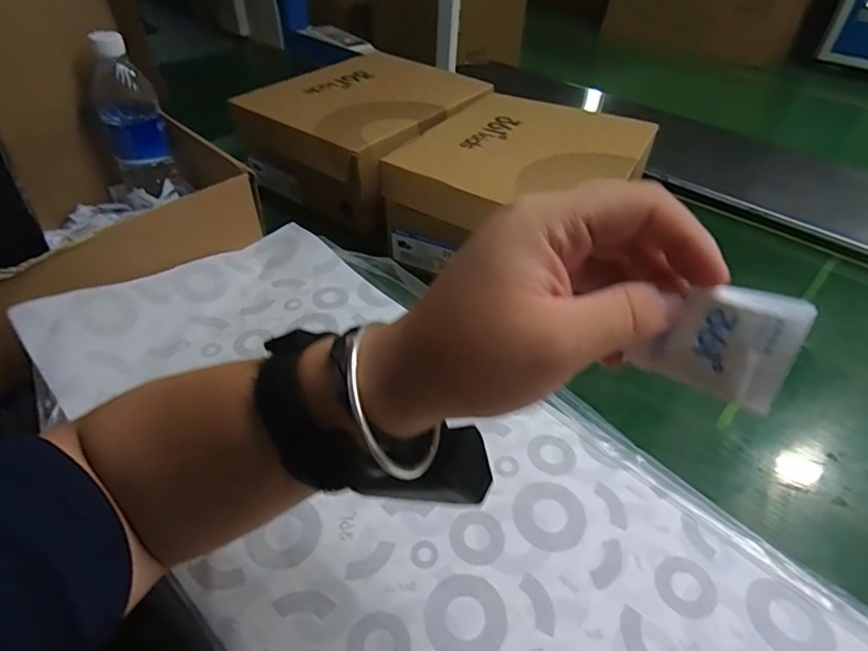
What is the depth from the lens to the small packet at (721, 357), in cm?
16.0
